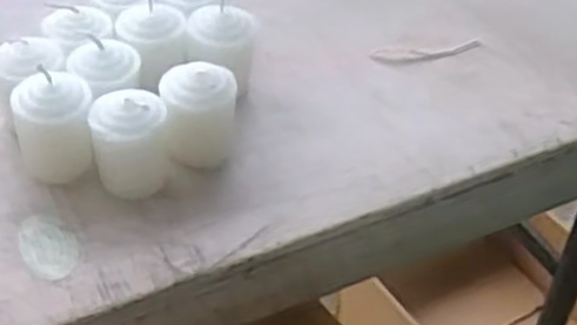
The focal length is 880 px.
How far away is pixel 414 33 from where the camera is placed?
1.788 feet

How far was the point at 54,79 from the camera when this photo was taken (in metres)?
0.42

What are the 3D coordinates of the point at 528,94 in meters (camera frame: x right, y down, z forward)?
(0.133, -0.039, 0.506)

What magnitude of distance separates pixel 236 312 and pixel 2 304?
0.362ft

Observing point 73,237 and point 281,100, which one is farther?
point 281,100

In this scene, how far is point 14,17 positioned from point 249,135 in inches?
7.00

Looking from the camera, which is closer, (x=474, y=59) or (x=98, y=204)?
(x=98, y=204)

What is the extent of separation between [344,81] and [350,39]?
4.2 centimetres

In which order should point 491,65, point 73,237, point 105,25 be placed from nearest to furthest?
point 73,237, point 105,25, point 491,65

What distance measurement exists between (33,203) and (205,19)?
0.13 metres

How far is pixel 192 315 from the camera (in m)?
0.41

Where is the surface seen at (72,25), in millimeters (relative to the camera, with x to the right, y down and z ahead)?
(-117, -74, 462)

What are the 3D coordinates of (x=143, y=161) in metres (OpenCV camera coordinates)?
(-0.070, -0.001, 0.421)

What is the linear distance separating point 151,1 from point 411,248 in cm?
19.4

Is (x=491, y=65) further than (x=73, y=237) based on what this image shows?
Yes

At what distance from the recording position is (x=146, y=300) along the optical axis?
0.39m

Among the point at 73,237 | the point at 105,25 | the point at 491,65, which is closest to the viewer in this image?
the point at 73,237

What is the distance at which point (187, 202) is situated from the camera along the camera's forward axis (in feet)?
1.42

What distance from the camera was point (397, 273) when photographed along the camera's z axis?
1.32 metres

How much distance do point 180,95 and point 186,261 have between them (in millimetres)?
79

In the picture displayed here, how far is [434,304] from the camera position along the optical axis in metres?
1.30

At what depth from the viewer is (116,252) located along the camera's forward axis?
407mm

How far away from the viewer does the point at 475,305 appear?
1.29m
